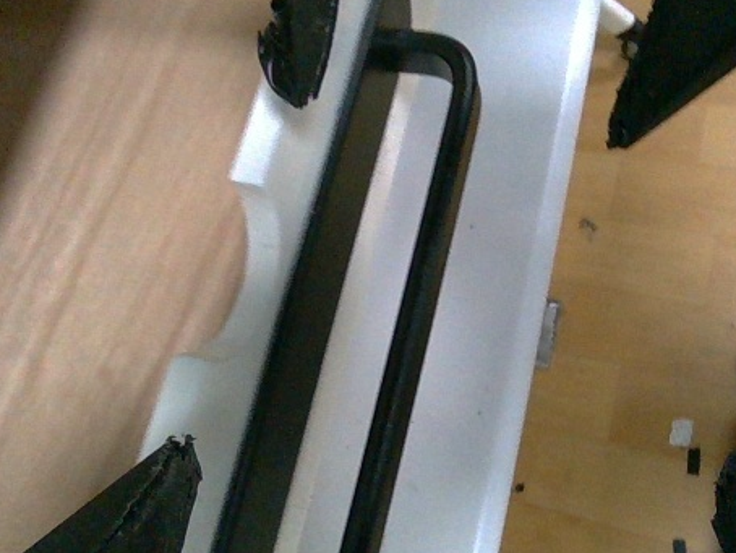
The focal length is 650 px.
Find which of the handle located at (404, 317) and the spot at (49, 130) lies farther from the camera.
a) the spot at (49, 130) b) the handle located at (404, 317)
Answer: a)
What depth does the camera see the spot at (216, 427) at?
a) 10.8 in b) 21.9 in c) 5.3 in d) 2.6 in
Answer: c)
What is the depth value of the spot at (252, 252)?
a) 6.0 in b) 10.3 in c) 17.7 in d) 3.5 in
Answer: a)
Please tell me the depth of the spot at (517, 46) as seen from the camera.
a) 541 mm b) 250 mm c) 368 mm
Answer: c)
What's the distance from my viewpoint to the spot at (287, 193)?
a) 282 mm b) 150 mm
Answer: b)
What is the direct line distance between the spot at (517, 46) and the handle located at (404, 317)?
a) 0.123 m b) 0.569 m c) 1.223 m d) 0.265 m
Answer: d)
